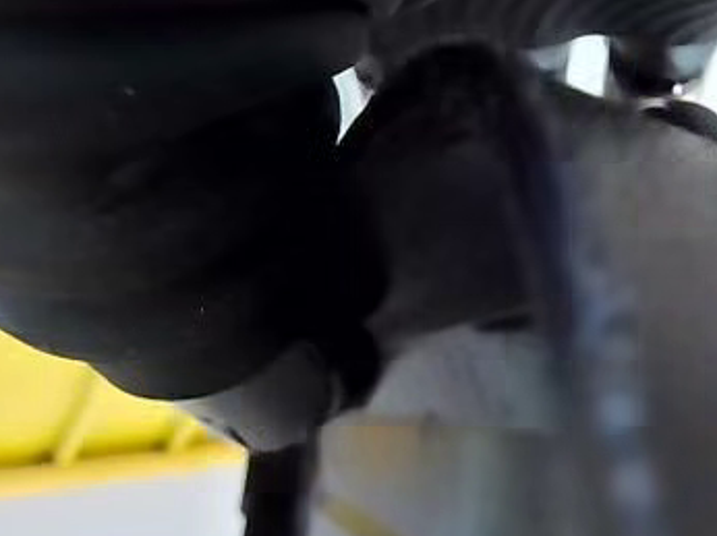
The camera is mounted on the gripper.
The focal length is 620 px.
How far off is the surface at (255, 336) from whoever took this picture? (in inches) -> 3.1 in.
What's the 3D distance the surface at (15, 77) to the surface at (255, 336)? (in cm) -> 4.0 cm.
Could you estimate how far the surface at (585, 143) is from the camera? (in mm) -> 76 mm.
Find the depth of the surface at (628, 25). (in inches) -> 3.7 in.
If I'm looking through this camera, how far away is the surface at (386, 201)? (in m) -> 0.090 m.
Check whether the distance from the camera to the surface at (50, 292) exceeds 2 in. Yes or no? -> Yes.
